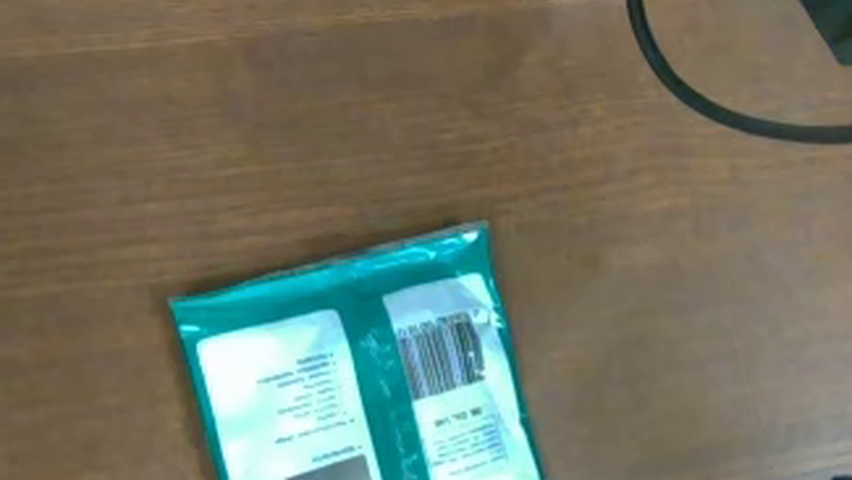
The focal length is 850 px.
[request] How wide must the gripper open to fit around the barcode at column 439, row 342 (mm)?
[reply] 35 mm.
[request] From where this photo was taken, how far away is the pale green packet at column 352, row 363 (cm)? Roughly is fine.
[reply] 36 cm.
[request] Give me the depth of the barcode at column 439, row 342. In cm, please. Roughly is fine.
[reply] 37 cm.
